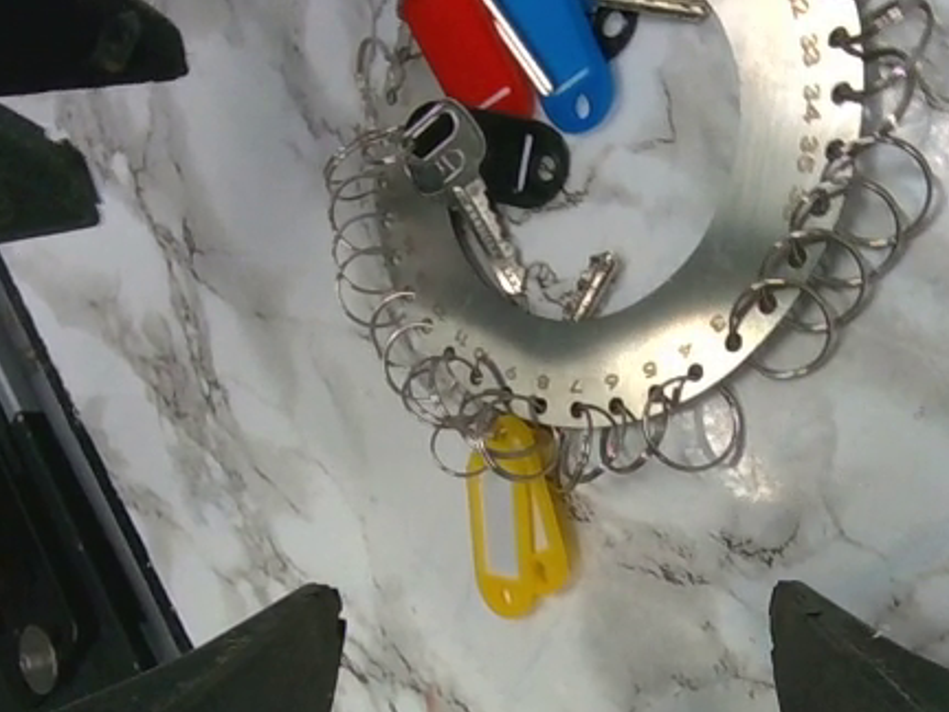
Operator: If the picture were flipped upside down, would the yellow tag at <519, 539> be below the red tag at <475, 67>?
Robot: no
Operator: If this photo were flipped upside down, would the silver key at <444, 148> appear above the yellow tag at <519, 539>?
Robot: no
